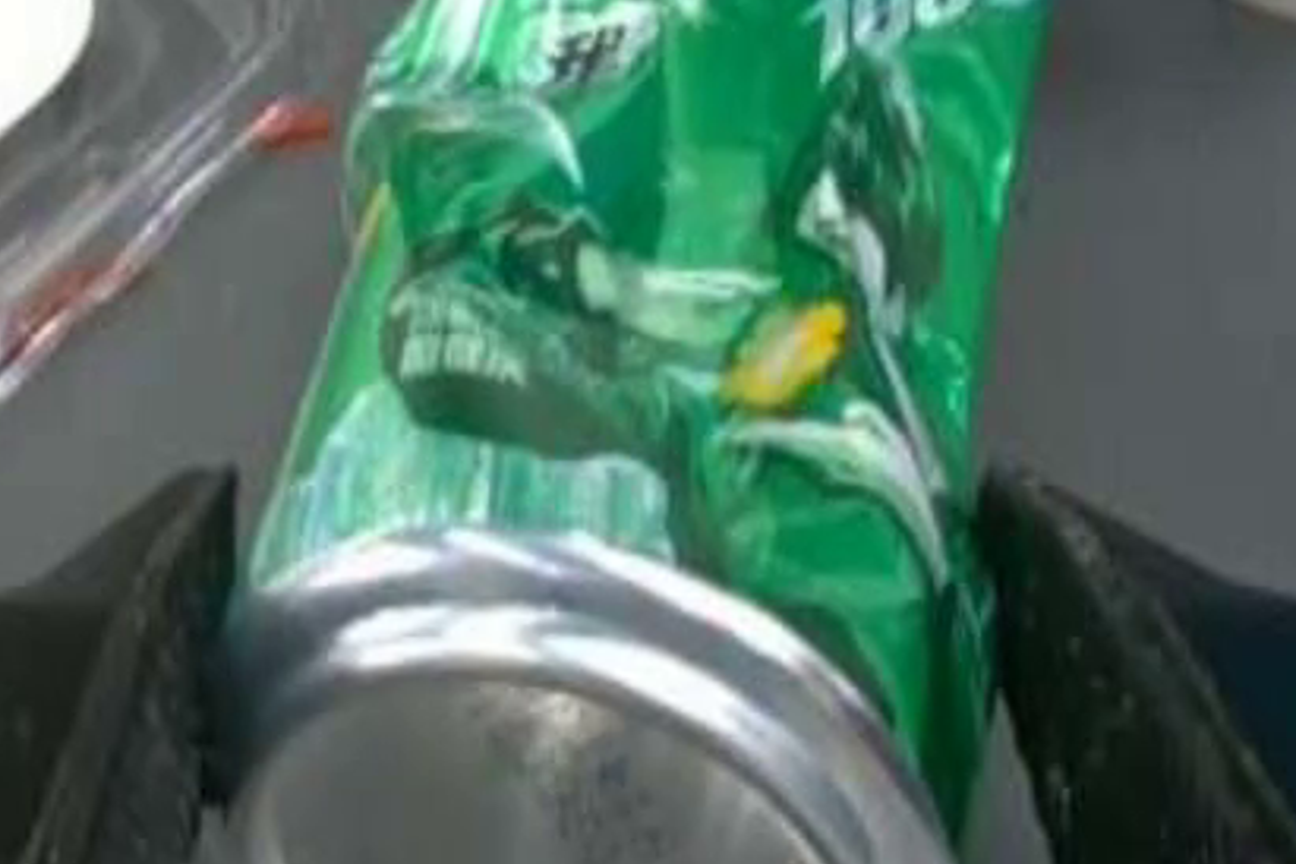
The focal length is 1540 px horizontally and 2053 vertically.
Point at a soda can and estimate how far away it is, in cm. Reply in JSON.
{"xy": [610, 616], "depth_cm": 10.8}
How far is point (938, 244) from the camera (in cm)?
13.9
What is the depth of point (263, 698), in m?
0.113
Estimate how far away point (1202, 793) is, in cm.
9.6
